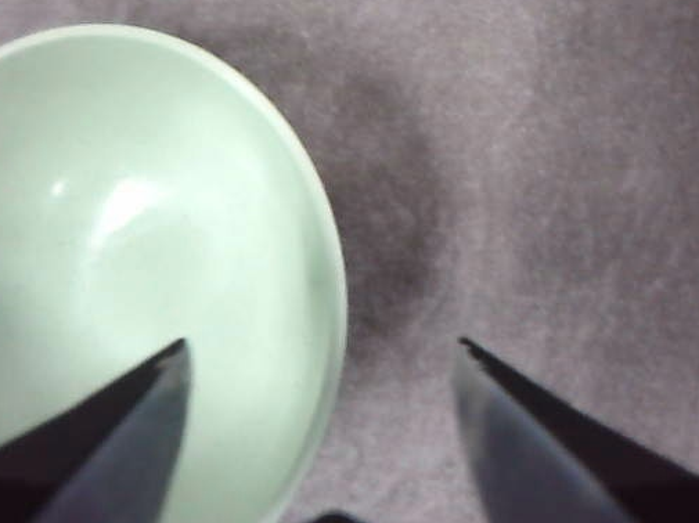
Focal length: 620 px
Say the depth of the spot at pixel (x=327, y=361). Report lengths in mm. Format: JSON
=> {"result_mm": 131}
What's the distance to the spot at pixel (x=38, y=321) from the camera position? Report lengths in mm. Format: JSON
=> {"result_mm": 203}
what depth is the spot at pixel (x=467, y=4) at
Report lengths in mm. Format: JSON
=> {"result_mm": 183}
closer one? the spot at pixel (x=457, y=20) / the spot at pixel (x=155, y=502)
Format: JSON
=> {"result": "spot at pixel (x=155, y=502)"}
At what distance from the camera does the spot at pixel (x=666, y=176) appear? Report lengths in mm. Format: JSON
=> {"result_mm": 168}
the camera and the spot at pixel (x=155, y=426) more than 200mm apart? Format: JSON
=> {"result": false}
